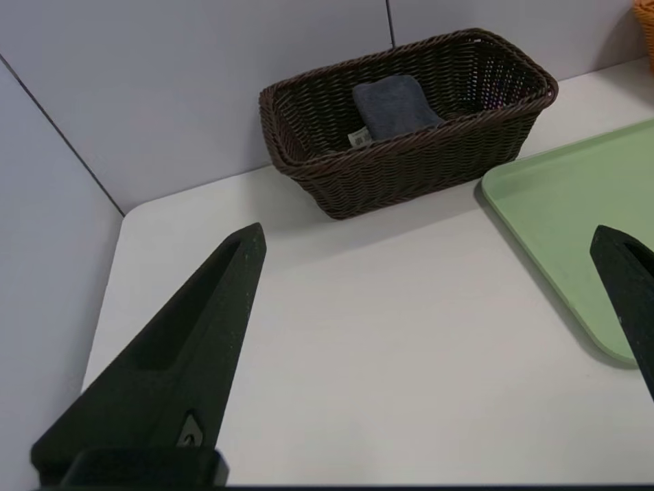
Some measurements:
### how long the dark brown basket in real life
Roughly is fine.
roughly 293 millimeters

